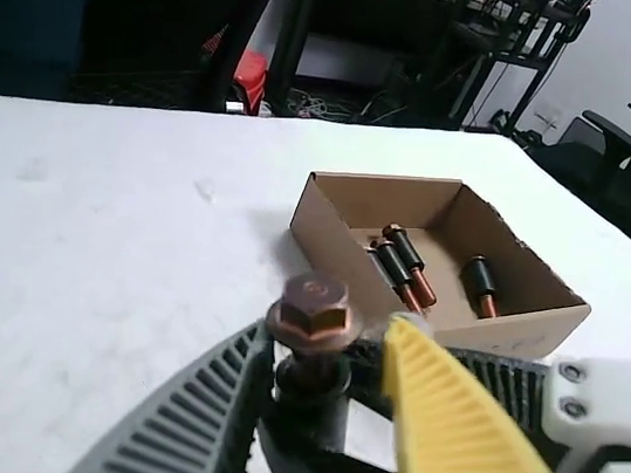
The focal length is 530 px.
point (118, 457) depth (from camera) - 79 millimeters
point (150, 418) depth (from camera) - 86 millimeters
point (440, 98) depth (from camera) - 2265 millimeters
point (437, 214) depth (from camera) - 436 millimeters
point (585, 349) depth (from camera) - 381 millimeters
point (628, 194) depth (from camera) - 1544 millimeters
